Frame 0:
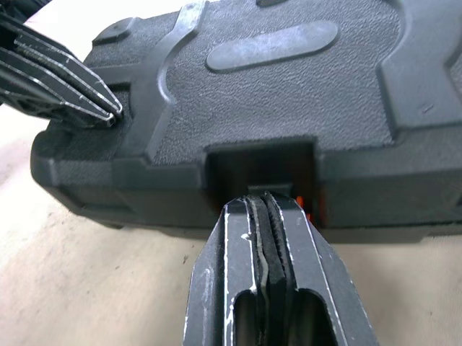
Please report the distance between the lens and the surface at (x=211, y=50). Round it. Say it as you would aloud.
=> Thirteen centimetres
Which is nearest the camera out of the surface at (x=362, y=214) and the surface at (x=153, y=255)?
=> The surface at (x=362, y=214)
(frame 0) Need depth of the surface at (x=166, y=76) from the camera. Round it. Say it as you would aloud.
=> Thirteen centimetres
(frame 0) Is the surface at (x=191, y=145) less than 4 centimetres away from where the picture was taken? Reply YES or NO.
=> NO
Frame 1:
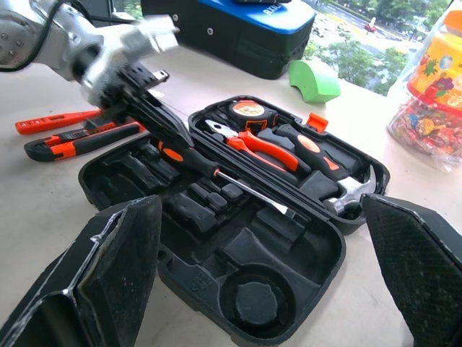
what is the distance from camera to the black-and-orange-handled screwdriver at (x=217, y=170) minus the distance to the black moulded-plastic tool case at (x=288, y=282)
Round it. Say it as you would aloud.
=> Nine centimetres
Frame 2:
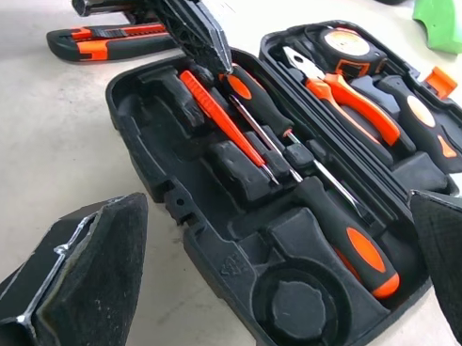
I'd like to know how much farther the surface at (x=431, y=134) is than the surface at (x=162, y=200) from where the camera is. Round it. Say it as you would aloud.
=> Six centimetres
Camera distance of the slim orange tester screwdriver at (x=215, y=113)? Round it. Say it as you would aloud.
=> Twenty-eight centimetres
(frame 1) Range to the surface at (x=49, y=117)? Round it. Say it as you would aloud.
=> Thirty-five centimetres
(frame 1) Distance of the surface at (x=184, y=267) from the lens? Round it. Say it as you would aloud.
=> Twenty-two centimetres
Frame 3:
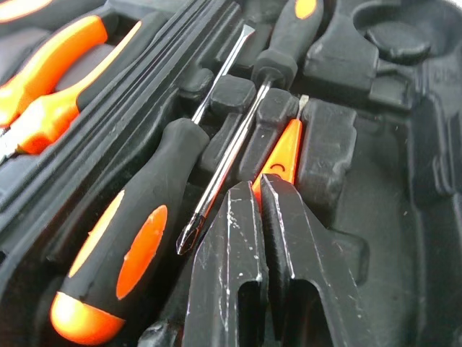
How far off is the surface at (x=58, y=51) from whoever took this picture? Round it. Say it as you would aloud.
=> Fourteen centimetres
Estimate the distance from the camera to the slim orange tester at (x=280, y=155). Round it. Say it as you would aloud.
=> Eleven centimetres
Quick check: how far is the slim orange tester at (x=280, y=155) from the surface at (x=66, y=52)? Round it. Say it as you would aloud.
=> Twelve centimetres
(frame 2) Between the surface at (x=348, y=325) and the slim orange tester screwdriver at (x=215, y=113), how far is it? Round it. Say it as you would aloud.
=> Seventeen centimetres
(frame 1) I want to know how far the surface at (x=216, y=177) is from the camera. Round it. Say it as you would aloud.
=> Thirty-one centimetres
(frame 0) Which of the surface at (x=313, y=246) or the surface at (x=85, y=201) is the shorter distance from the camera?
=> The surface at (x=313, y=246)
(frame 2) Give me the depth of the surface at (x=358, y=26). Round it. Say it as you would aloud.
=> Thirty-eight centimetres
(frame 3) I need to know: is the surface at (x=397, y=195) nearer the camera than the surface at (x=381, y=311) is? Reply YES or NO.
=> NO
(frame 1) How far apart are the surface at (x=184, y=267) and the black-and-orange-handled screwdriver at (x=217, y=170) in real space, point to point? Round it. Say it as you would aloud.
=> Twelve centimetres
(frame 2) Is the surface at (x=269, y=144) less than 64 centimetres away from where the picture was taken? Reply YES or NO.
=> YES
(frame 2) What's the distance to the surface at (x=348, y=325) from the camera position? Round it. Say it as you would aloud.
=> Twenty-one centimetres
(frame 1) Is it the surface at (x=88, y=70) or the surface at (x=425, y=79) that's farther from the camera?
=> The surface at (x=425, y=79)
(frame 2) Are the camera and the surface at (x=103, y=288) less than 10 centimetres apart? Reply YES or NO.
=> YES
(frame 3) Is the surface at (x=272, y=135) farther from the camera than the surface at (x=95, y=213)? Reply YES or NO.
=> YES
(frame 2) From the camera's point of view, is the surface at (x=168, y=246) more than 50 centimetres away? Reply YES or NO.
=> NO
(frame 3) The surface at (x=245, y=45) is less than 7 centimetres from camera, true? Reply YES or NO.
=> NO
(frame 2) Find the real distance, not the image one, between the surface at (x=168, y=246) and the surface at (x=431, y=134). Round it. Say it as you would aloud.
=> Twenty-three centimetres
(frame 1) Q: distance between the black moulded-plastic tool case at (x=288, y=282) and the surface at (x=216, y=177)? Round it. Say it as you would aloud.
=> Thirteen centimetres
